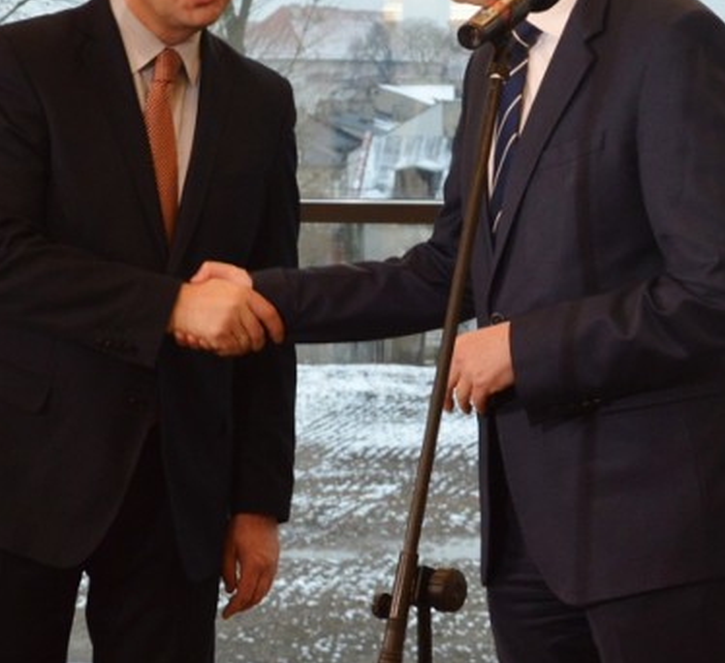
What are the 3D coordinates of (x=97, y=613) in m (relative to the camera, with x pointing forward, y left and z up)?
(2.63, 0.40, -0.43)

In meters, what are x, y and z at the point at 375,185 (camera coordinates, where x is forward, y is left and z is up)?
(4.56, -0.03, 0.39)

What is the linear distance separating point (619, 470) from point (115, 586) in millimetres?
864

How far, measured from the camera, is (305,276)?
2605 mm

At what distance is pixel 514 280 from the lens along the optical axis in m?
2.23

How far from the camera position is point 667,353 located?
2.04 metres

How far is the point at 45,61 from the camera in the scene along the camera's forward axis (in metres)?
2.55

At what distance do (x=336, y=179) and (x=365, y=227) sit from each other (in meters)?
0.16

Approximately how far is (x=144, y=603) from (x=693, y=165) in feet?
3.60

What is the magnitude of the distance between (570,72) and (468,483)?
2.50m

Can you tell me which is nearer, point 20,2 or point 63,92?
point 63,92

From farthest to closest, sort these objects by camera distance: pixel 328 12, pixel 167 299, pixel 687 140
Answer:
pixel 328 12 > pixel 167 299 > pixel 687 140

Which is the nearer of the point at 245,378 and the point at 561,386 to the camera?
the point at 561,386

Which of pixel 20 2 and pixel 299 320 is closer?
pixel 299 320

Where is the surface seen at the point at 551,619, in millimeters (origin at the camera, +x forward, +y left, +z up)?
(2262, -247, -376)

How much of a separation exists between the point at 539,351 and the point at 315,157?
8.46 feet

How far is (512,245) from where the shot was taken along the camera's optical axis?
2.23 m

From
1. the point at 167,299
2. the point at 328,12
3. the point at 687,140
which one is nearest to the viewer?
the point at 687,140

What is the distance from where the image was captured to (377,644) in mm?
4592

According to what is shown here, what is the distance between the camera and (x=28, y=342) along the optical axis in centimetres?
256

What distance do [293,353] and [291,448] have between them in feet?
0.51

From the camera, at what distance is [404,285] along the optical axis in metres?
2.68

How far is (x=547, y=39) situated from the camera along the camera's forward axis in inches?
88.1
